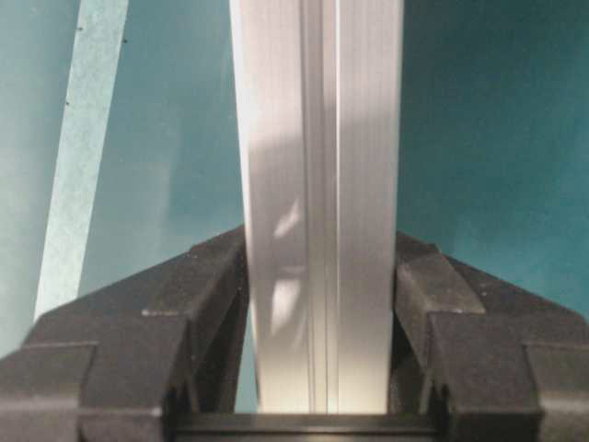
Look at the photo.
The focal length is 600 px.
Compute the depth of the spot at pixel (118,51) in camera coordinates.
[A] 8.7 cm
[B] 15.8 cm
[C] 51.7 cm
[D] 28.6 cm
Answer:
[B]
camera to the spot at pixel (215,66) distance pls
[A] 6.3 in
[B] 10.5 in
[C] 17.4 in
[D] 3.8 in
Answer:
[A]
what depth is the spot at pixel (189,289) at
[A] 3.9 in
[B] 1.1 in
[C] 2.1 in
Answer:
[A]
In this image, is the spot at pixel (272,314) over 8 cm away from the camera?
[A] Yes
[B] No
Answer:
[A]
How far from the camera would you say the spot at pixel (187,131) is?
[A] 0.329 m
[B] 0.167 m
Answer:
[B]
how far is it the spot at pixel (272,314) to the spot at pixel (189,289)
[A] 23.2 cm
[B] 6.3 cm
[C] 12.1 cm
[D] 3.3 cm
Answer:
[D]
